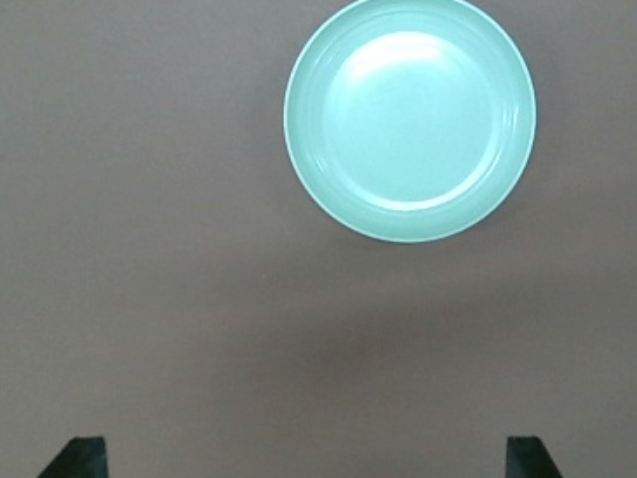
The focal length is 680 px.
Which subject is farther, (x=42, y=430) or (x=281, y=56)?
(x=42, y=430)

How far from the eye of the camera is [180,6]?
538 mm

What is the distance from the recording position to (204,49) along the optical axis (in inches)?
21.40

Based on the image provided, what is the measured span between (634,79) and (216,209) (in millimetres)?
358

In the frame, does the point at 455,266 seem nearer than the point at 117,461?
Yes

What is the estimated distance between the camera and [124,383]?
2.003ft

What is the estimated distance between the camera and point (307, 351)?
0.592 metres

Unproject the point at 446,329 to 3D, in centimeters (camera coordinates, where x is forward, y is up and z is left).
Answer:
(57.9, -7.7, -11.0)

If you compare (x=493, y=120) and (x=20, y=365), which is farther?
(x=20, y=365)

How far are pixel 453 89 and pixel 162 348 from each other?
1.090ft

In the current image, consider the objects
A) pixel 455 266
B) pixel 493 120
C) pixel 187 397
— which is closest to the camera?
pixel 493 120

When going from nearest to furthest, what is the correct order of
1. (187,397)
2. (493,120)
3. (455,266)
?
(493,120) → (455,266) → (187,397)

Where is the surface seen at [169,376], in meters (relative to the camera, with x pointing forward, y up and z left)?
(0.606, -0.120, 0.130)

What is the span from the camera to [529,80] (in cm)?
50.4

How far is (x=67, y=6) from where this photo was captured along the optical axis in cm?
54.4

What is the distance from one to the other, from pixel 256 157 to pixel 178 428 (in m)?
0.253

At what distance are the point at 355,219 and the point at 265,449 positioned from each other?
0.746 ft

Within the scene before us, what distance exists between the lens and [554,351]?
1.891ft

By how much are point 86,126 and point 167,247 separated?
122 millimetres

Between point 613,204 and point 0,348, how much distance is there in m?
0.542

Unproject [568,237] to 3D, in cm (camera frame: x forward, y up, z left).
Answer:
(55.5, 0.2, -20.9)

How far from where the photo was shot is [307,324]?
23.10 inches

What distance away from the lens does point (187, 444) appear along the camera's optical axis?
0.619 metres
